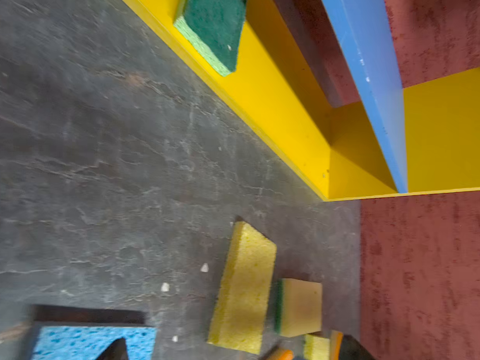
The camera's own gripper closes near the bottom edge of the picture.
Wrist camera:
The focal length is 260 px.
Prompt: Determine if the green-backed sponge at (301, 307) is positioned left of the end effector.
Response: No

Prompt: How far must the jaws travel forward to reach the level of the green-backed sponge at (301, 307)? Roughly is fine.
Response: Something like 21 centimeters.

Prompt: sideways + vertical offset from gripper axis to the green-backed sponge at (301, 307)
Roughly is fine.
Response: You'd move 10 centimeters to the right and 21 centimeters down.

